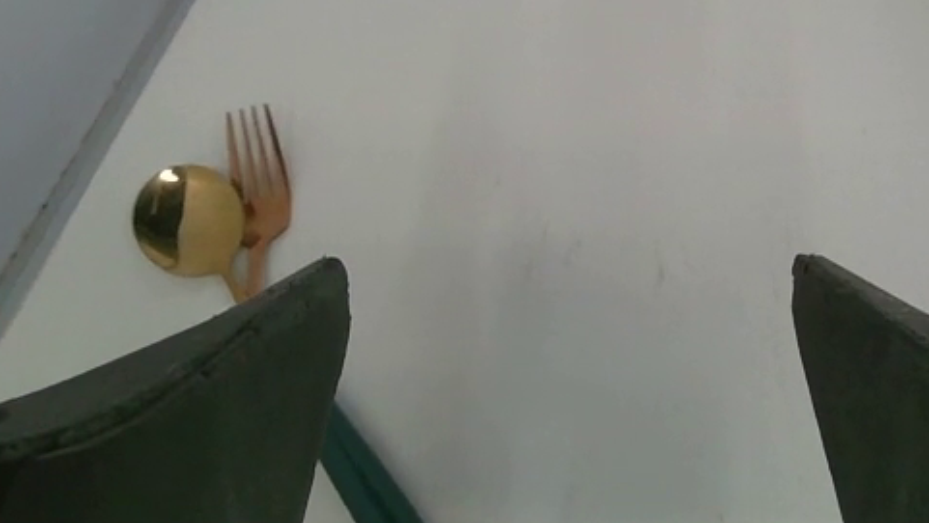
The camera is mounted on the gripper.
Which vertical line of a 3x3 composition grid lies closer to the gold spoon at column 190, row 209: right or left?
Left

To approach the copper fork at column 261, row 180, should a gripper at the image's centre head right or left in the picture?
Left

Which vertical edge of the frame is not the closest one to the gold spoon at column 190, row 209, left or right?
Right

